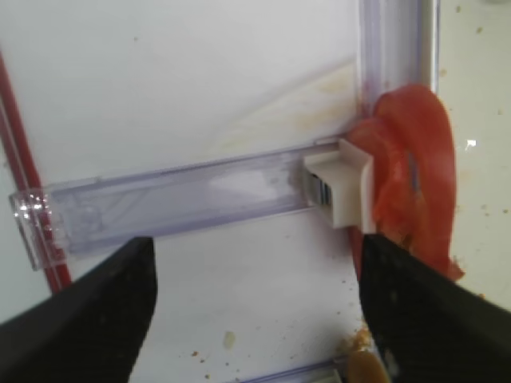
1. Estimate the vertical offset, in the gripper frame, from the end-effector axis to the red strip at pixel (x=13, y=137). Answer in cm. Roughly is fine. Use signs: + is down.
-2
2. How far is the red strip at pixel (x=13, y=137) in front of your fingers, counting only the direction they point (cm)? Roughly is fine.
7
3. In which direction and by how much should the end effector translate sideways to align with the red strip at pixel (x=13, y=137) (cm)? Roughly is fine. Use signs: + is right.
-11
